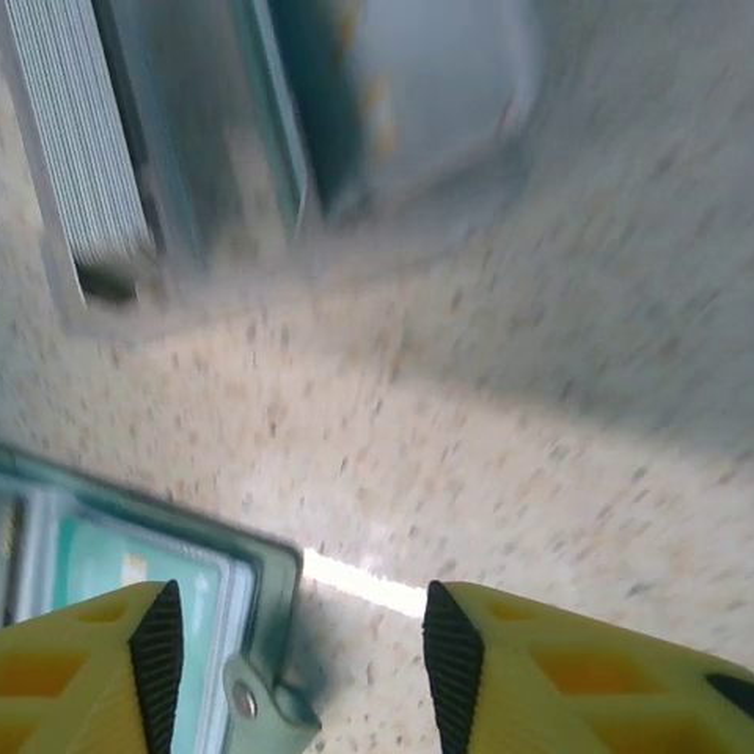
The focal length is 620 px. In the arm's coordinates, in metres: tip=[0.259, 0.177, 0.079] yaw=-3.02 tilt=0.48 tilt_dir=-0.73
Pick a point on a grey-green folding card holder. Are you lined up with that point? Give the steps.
Grey-green folding card holder: at (272, 718)
Going straight down, the gripper lands at: (394, 486)
Gap right in the picture ≈ -0.033 m
Gap up in the picture ≈ -0.069 m
Picture right, in the arm's axes = (cos(yaw), sin(yaw)) = (cos(-3.02), sin(-3.02)) = (-0.993, -0.121)
Picture up, in the arm's axes = (-sin(yaw), cos(yaw)) = (0.121, -0.993)
Move = gap right * picture right + gap up * picture up = -0.033 * (-0.993, -0.121) + (-0.069) * (0.121, -0.993) = (0.024, 0.073) m
New position = tip + move = (0.259, 0.177) + (0.024, 0.073) = (0.283, 0.250) m
Length of the move = sqrt(0.024^2 + 0.073^2) = 0.077 m
Lined up (within 0.02 m)? 0.077 >= 0.02, so no
